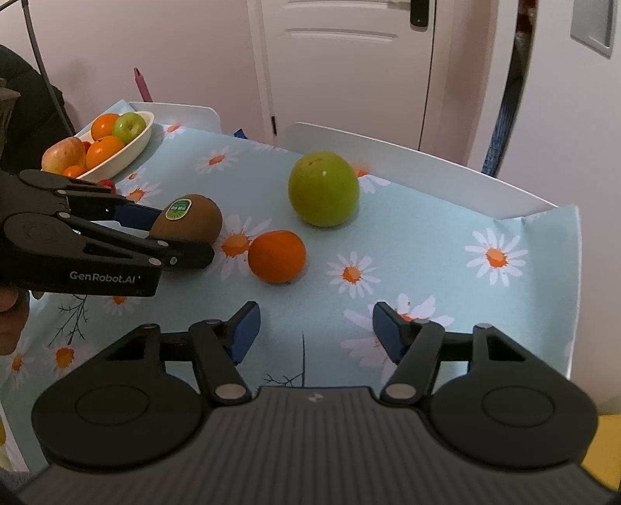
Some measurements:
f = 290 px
Work out how far the point at (143, 179) is from the camera's viewpoint.

About 29.0 cm

Can you tell how far the point at (533, 156) is from the camera?

About 21.7 cm

So how far away from us is the point at (241, 222) in this picture?

About 23.1 cm

Roughly how far is the point at (137, 145) from the point at (143, 179) in the actual scene?

About 5.5 cm

farther from camera: the point at (228, 243) than the point at (137, 145)? Write 1 for yes and 0 for no.

0

